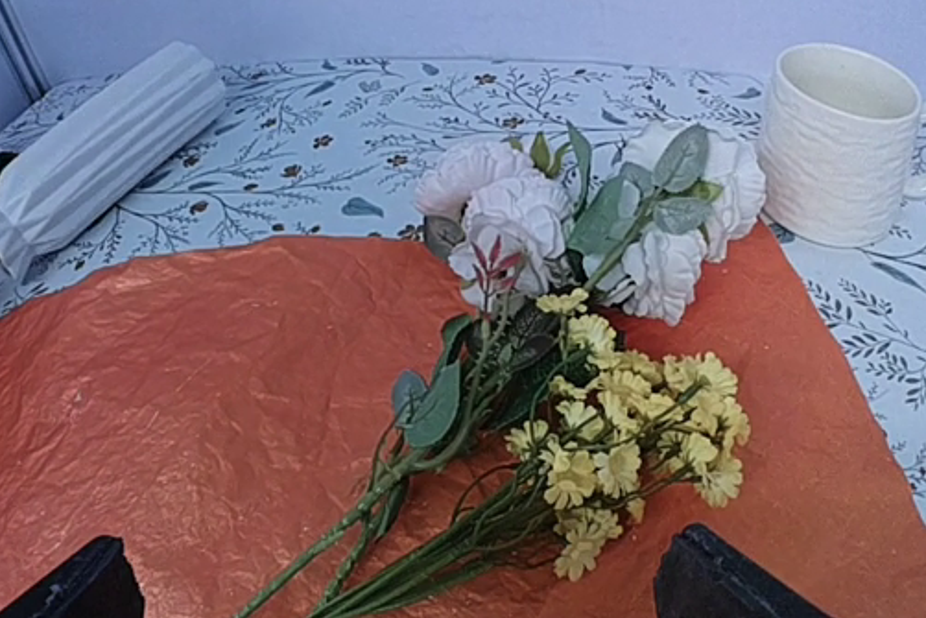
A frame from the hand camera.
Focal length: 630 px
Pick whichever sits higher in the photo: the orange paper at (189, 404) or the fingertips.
The orange paper at (189, 404).

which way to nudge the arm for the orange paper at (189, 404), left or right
Left.

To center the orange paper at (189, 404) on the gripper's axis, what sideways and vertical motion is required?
Left 9.8 cm, then down 10.2 cm.

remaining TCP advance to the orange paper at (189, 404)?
16.8 cm.

